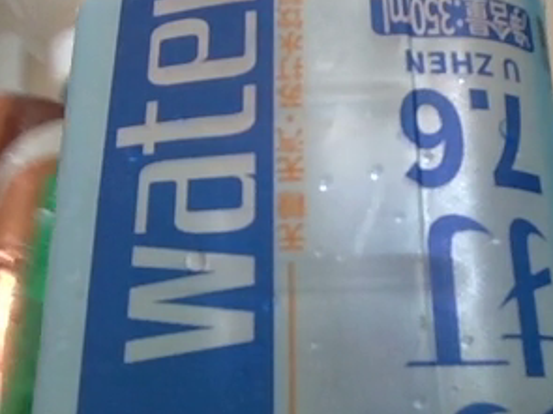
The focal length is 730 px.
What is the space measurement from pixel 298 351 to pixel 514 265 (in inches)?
0.78

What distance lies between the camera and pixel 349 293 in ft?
0.201

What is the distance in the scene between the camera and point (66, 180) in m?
0.070

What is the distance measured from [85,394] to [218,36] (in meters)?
0.034

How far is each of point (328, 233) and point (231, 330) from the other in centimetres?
1.2

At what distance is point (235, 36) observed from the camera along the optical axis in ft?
0.225

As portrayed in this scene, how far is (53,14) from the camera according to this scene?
0.282 m

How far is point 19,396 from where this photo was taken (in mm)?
203

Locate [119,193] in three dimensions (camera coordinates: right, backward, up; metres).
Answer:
(-0.014, -0.067, 0.001)

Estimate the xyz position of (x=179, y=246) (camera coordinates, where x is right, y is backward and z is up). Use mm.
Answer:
(-8, -64, -3)

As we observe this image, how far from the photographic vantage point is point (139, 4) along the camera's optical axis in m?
0.072

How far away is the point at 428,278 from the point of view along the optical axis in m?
0.061

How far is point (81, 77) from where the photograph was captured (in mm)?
73

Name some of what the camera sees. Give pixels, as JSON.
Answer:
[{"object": "clear water bottle", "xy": [312, 199]}]
